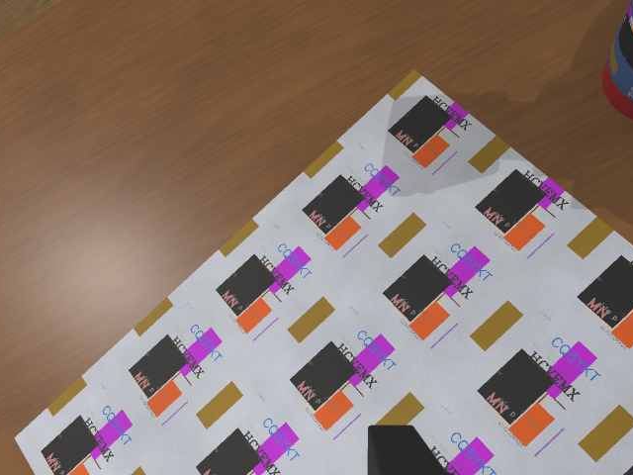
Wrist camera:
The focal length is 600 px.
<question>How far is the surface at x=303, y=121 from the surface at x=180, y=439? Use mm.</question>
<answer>About 183 mm</answer>
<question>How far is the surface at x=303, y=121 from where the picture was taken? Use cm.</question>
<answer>About 34.1 cm</answer>
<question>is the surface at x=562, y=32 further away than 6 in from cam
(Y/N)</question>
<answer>Y</answer>
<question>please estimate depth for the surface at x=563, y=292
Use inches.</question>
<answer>About 11.2 in</answer>
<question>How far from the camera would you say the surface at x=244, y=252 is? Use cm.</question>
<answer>About 32.5 cm</answer>
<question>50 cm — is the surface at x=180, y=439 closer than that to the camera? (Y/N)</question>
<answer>Y</answer>
